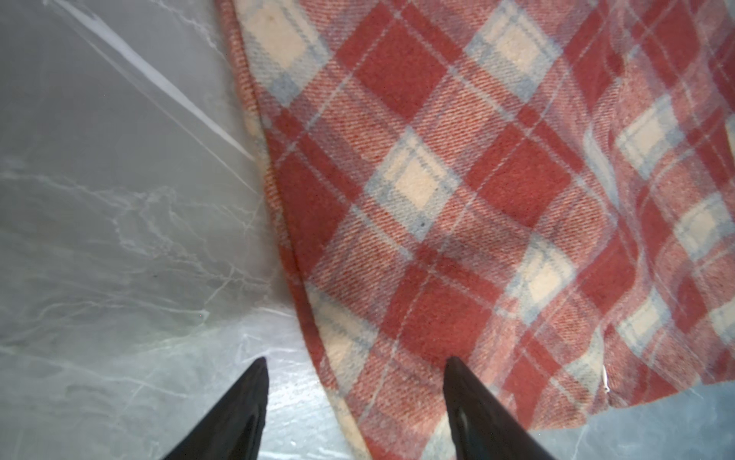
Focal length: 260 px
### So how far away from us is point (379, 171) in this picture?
0.130 metres

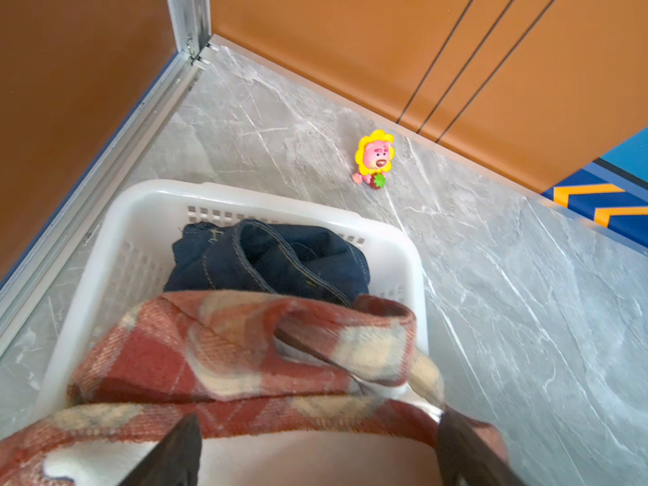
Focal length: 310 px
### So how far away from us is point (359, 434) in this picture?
0.164 metres

